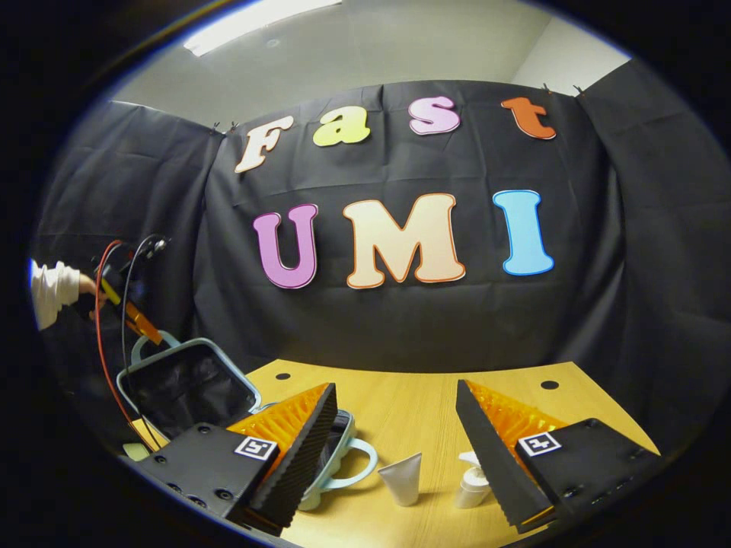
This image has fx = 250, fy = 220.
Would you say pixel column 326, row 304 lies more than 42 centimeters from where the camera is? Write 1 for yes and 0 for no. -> 1
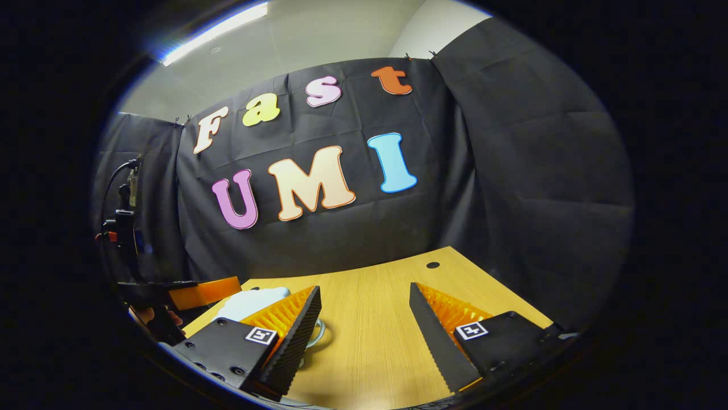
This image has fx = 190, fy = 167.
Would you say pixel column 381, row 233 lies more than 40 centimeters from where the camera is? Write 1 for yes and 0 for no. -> 1
